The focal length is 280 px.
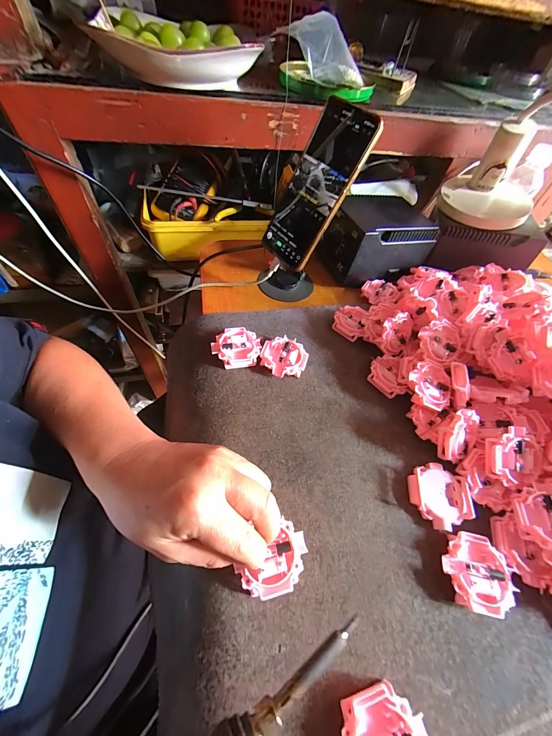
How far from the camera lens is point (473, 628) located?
0.211 m

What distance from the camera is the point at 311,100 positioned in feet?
1.177

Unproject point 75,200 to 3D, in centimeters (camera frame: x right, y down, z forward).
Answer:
(-27.5, -23.0, 38.4)

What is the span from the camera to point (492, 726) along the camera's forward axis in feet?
0.606

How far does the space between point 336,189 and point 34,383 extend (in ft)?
1.177

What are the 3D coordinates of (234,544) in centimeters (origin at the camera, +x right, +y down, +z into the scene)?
(-2.6, 10.9, 17.3)

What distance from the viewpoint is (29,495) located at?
0.221 m

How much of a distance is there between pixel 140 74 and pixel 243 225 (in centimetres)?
21.6

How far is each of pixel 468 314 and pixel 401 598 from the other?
0.935 ft

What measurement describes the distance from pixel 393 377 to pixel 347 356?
0.196ft

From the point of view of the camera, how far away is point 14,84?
294mm

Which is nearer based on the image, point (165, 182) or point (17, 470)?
point (17, 470)

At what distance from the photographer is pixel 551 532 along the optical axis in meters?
0.228

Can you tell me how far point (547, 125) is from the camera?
448 mm

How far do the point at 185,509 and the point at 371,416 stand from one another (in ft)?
0.693

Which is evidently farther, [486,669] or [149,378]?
[149,378]

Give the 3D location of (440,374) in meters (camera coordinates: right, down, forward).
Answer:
(0.180, 0.007, 0.307)

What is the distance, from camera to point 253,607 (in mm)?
205

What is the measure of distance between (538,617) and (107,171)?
855mm

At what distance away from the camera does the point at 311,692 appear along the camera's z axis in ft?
0.601

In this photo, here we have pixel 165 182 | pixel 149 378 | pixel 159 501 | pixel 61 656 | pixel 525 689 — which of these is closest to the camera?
pixel 159 501

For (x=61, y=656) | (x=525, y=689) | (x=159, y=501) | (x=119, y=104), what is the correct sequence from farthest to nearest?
(x=119, y=104)
(x=61, y=656)
(x=525, y=689)
(x=159, y=501)

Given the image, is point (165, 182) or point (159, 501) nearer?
point (159, 501)
